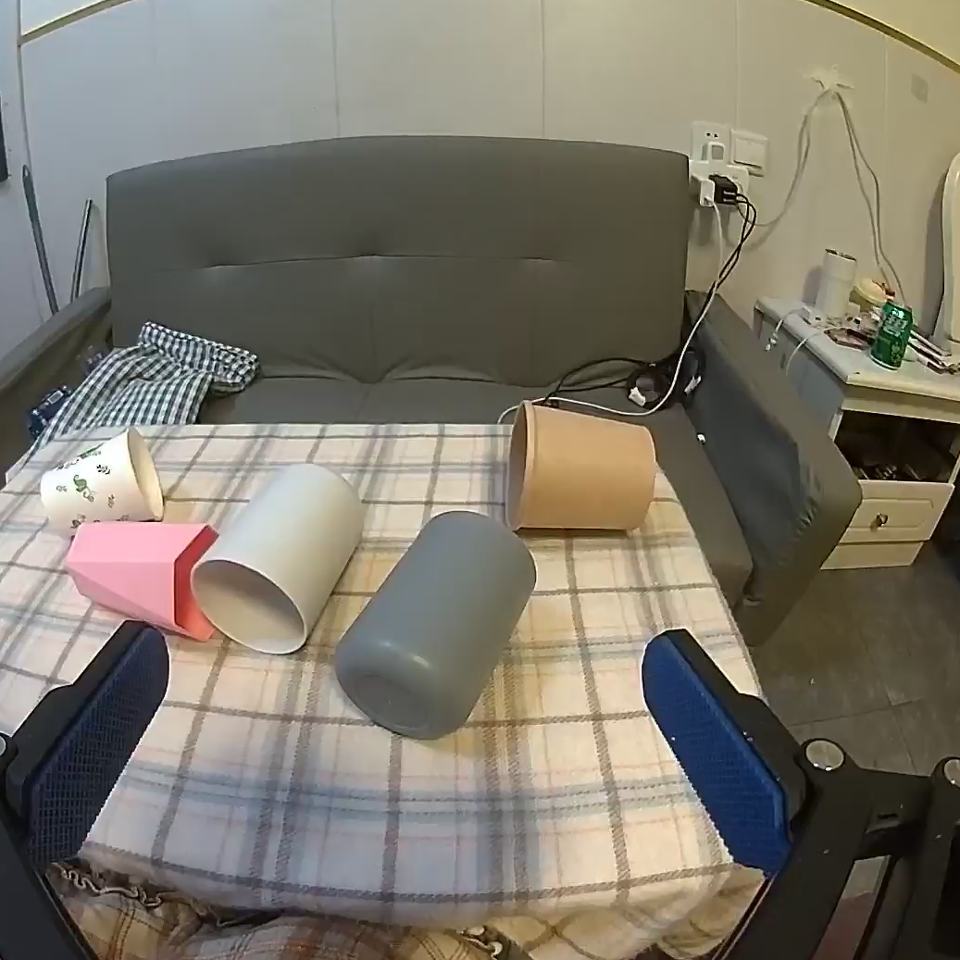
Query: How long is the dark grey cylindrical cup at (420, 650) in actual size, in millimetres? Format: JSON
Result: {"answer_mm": 117}
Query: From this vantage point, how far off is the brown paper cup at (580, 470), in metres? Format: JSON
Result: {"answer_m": 0.344}
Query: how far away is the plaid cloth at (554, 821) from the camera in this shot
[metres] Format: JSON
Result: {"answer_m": 0.216}
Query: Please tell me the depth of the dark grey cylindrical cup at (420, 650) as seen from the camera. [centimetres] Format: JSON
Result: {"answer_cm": 23.3}
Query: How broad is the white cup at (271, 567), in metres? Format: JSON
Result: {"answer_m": 0.069}
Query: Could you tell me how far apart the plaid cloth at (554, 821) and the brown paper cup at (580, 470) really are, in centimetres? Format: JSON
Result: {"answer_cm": 20.7}
